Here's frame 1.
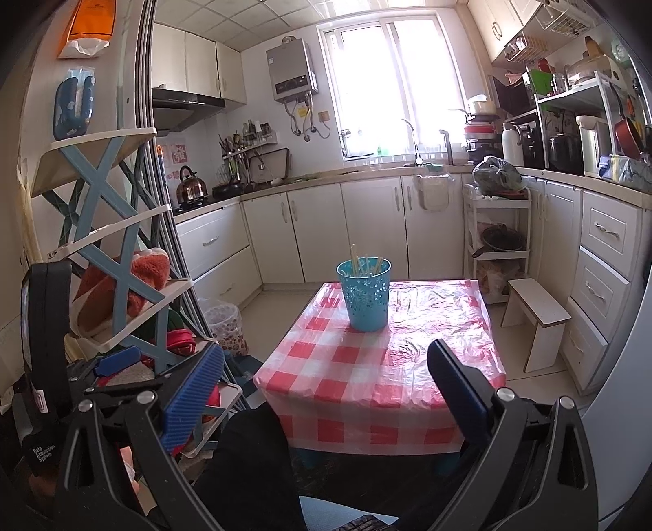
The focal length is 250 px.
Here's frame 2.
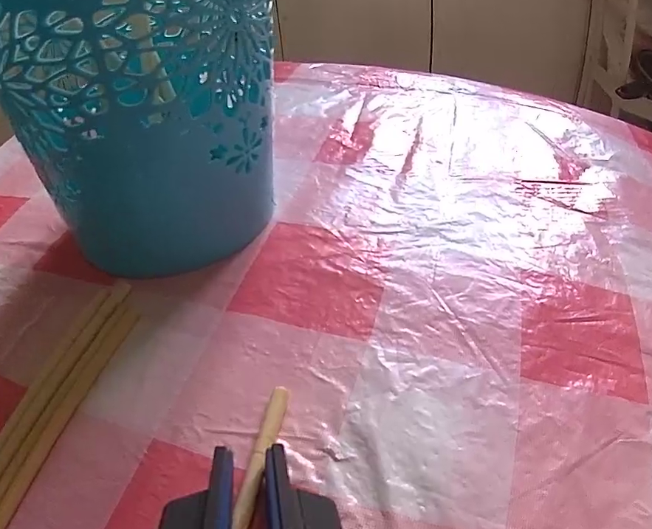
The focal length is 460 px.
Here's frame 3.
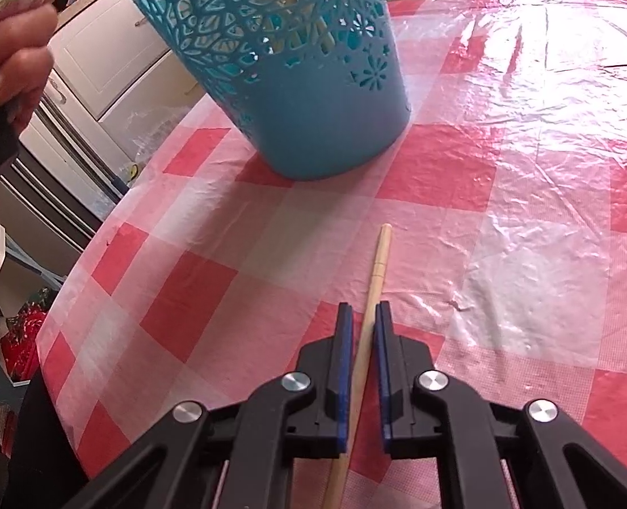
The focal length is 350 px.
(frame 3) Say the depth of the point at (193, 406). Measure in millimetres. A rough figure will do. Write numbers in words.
Seventy-two millimetres

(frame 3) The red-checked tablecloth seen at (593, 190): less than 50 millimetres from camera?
No

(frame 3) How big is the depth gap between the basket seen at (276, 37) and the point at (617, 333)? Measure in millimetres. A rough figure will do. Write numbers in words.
Thirty-nine millimetres

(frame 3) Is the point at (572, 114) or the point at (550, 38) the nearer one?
The point at (572, 114)

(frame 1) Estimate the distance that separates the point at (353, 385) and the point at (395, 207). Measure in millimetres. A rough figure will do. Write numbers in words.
One thousand two hundred thirteen millimetres

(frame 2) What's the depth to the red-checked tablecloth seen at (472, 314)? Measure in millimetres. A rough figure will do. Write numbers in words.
One hundred sixty-four millimetres

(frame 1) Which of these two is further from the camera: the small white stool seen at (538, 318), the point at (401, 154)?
The point at (401, 154)

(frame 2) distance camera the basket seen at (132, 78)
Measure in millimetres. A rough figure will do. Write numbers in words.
One hundred twenty-one millimetres

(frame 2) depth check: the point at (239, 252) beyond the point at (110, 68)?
Yes

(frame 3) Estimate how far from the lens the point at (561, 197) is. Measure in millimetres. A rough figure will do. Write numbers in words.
One hundred seventeen millimetres

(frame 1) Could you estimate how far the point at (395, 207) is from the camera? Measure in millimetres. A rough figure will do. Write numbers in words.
One thousand four hundred thirty-three millimetres

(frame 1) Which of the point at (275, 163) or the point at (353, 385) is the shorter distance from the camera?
The point at (353, 385)

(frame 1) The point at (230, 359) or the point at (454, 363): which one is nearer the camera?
The point at (454, 363)

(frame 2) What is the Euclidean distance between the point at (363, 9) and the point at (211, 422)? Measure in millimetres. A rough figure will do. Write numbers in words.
One thousand eighty millimetres

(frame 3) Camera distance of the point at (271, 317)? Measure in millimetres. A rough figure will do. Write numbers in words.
One hundred fifty-five millimetres

